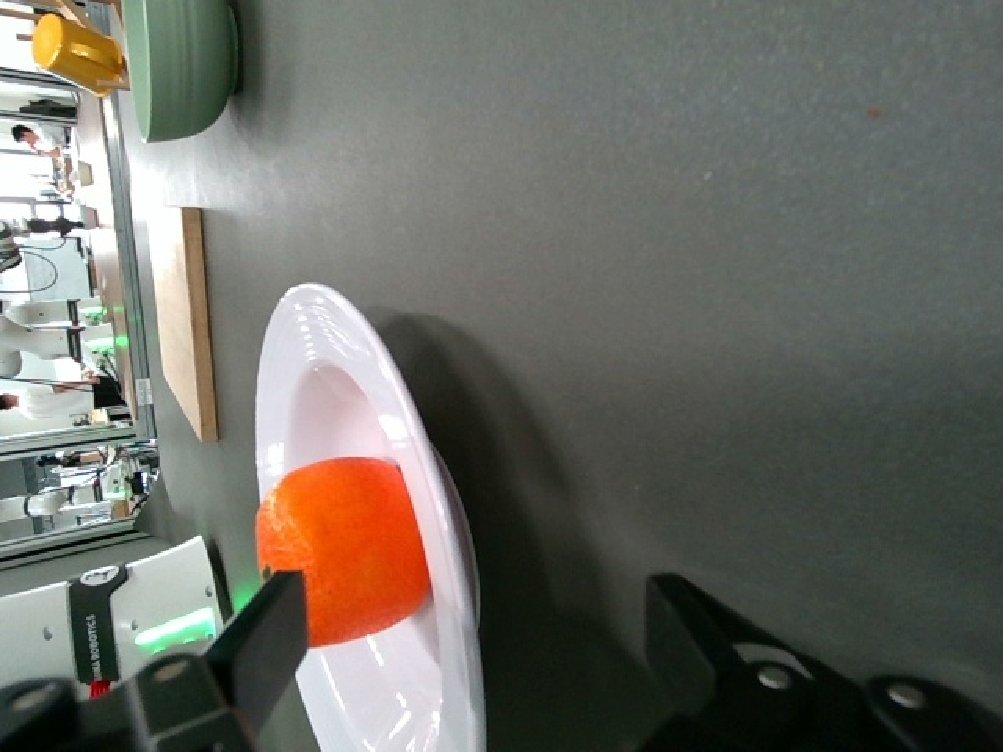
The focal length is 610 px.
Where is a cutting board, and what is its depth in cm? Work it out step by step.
Location: (176, 226)
Edge pixels: (174, 206), (190, 422)
Apparent size = √((190 − 174)² + (422 − 206)²) = 217 px
True size ≈ 23.4 cm
Depth = focal length × true size ÷ apparent size = 610 × 23.4 ÷ 217 = 65.8 cm
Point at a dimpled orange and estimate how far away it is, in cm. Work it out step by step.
Location: (336, 520)
Edge pixels: (316, 464), (362, 635)
Apparent size = √((362 − 316)² + (635 − 464)²) = 177 px
True size ≈ 6.2 cm
Depth = focal length × true size ÷ apparent size = 610 × 6.2 ÷ 177 = 21.4 cm
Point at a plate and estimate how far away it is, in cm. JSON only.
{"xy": [401, 688], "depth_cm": 24.2}
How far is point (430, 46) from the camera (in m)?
0.204
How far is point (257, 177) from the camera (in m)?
0.394
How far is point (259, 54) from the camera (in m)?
0.364
